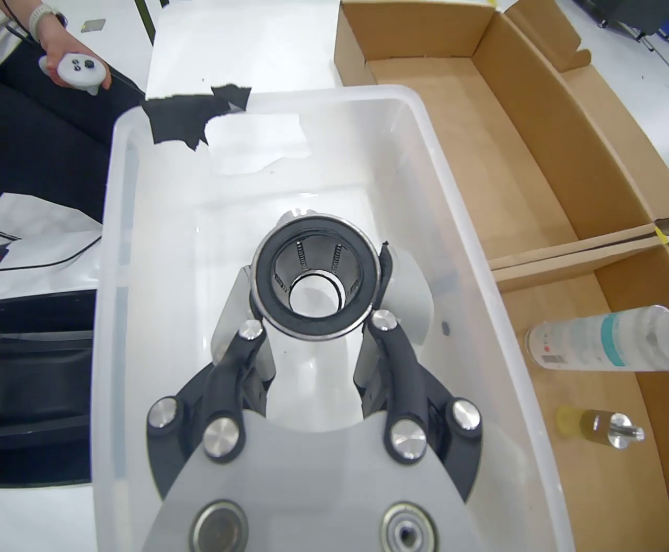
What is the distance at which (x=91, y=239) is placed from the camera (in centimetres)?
48.2

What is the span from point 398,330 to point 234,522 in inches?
2.60

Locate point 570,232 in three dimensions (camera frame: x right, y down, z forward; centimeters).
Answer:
(26.5, -3.4, 24.7)

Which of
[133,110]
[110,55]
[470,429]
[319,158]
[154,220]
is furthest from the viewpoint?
[110,55]

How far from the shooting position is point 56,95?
15.39 inches

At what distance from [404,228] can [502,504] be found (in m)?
0.176

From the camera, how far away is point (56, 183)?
0.421 m

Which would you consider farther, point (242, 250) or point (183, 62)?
point (183, 62)

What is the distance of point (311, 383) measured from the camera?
193 mm

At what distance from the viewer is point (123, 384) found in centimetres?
11.5

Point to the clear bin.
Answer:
(454, 208)

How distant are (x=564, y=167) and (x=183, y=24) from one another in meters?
0.523

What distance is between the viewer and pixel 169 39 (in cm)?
32.0

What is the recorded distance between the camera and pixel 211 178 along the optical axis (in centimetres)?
20.8

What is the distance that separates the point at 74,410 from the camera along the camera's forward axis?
0.436 metres

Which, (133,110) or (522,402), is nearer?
(522,402)

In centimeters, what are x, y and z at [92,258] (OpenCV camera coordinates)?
(-42.3, -1.0, 44.3)

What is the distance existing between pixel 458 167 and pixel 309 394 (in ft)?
0.887

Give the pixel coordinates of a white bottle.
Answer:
(595,341)
